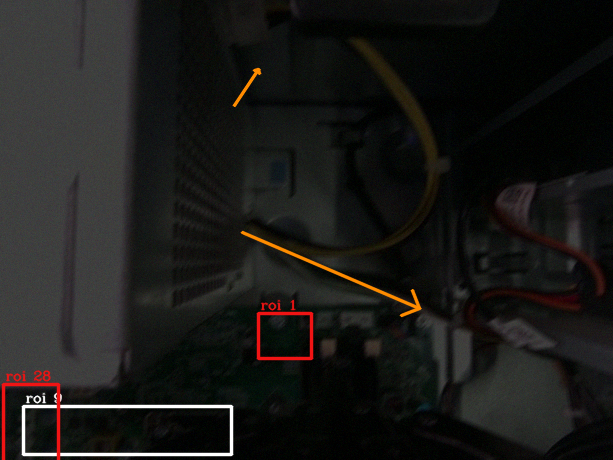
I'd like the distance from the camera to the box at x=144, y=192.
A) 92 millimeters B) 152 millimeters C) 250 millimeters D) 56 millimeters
D)
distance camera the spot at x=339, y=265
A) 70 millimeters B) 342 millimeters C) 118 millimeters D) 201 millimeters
D)
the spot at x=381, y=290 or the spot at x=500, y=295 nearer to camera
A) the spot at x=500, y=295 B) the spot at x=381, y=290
A)
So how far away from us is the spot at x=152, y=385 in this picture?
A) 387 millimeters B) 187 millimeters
B)
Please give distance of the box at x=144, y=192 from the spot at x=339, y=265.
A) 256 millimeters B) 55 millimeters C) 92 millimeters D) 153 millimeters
D)
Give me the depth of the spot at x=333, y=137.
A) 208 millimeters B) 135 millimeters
A)
